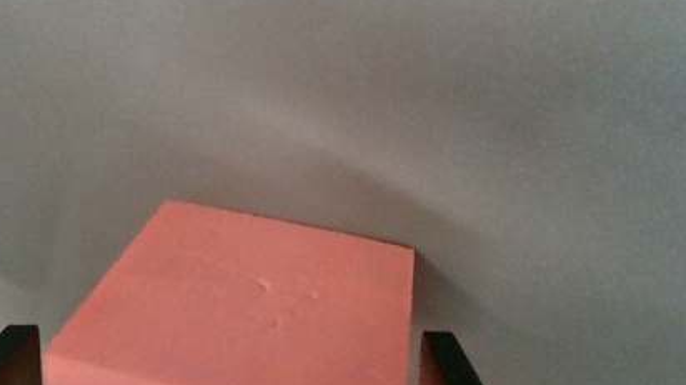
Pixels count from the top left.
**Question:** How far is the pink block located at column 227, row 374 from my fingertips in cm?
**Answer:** The pink block located at column 227, row 374 is 5.9 cm away.

